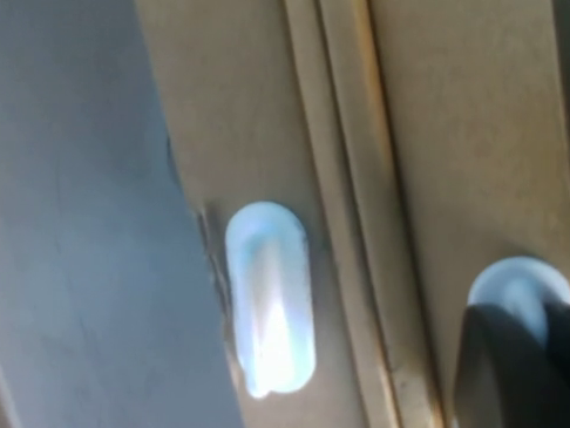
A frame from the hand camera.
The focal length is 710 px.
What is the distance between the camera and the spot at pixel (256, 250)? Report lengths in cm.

12.8 cm

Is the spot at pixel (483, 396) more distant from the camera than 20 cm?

No

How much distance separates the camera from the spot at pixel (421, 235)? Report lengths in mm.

121 mm

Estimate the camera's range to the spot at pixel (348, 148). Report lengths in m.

0.120 m

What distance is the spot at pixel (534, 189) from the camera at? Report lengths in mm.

113 mm

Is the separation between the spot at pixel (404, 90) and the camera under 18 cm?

Yes

